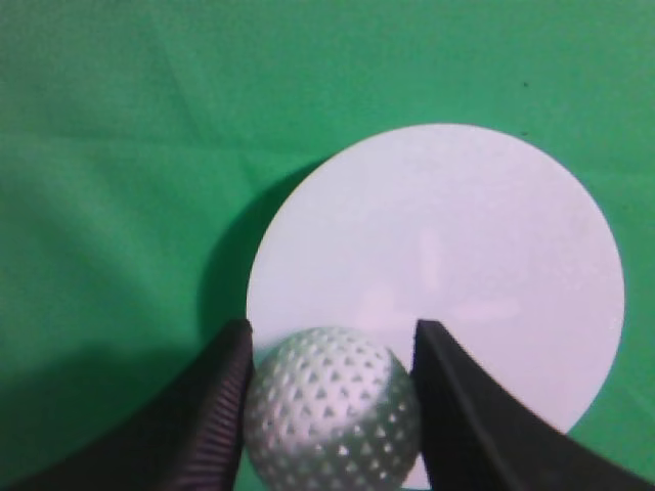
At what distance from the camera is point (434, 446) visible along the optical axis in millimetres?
98

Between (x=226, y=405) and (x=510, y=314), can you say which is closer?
(x=226, y=405)

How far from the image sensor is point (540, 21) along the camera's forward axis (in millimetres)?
160

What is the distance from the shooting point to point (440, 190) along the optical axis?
0.159 m

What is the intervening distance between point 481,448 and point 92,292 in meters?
0.161

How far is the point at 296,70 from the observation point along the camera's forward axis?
0.563ft

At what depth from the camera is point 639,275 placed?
6.40 inches

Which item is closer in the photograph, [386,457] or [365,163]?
[386,457]

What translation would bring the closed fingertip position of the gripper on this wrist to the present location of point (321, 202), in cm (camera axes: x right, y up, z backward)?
(-0.4, 4.0, -4.0)

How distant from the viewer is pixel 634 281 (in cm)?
16.3

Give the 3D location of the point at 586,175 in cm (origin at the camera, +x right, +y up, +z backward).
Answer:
(8.3, 1.7, -16.2)

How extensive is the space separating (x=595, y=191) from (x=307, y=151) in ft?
0.309

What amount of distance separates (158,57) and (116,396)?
12.6 cm

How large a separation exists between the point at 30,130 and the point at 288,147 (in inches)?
3.80

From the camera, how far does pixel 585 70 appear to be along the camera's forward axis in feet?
0.522

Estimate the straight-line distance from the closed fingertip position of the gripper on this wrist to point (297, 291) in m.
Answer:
0.048

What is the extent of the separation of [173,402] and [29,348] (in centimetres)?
14.6

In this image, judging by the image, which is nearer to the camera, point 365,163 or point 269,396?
point 269,396

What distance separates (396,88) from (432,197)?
0.128ft

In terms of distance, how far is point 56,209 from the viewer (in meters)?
0.188

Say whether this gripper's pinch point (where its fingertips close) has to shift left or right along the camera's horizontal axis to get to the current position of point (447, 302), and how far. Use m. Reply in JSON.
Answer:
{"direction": "right", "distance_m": 0.037}

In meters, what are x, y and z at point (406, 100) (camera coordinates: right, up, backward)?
(0.026, 0.043, -0.167)

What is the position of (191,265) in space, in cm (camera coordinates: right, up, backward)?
(-4.9, -1.3, -18.3)

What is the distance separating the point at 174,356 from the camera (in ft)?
0.613

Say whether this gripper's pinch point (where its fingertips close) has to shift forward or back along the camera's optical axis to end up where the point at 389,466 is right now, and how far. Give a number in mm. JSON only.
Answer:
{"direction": "back", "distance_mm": 26}
